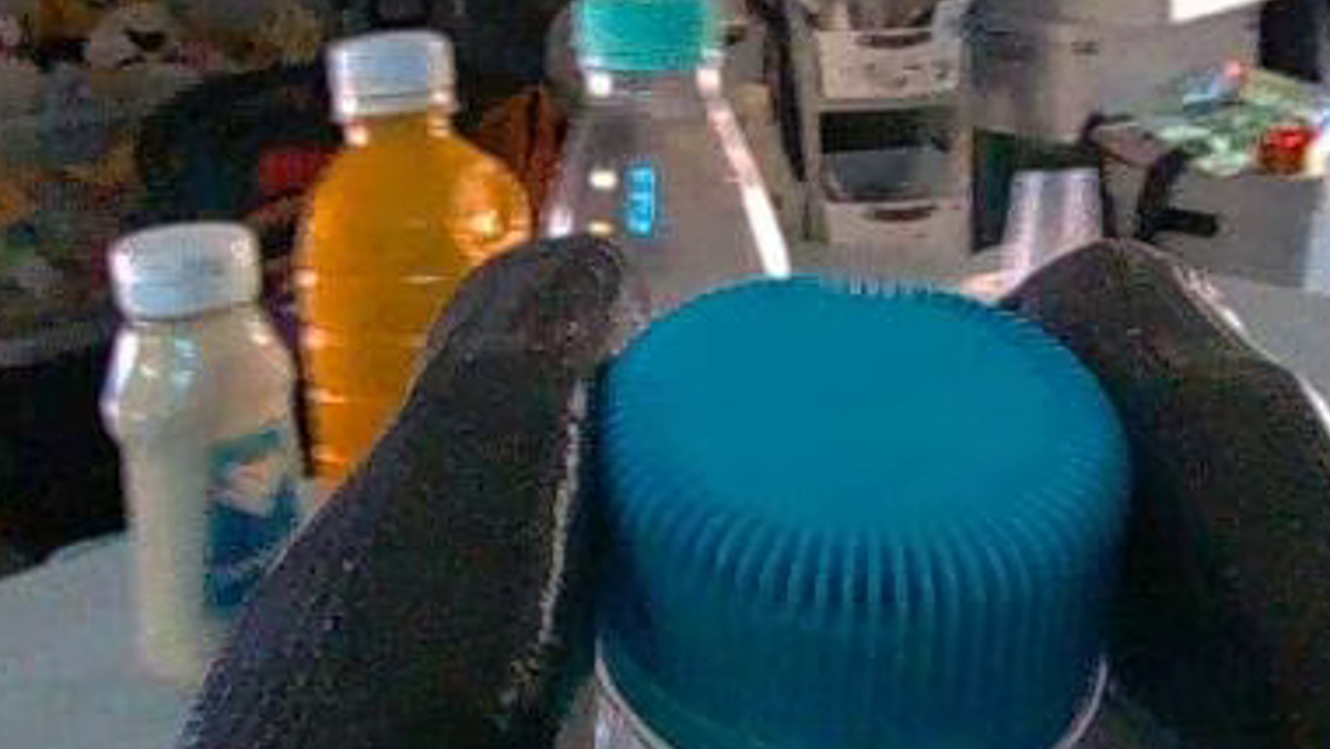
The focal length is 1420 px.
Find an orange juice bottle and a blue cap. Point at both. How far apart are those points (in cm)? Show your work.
Orange juice bottle: at (407, 211), depth ≈ 36.7 cm
Blue cap: at (866, 488), depth ≈ 7.2 cm
Difference in the image plane ≈ 8.6 cm
Depth difference = 36.7 - 7.2 = 29.5 cm
Total distance = sqrt(difference in the image plane^2 + depth difference^2) = sqrt(8.6^2 + 29.5^2) = 30.7 cm
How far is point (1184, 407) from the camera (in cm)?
7.5
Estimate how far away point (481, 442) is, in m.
0.071
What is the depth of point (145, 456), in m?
0.413
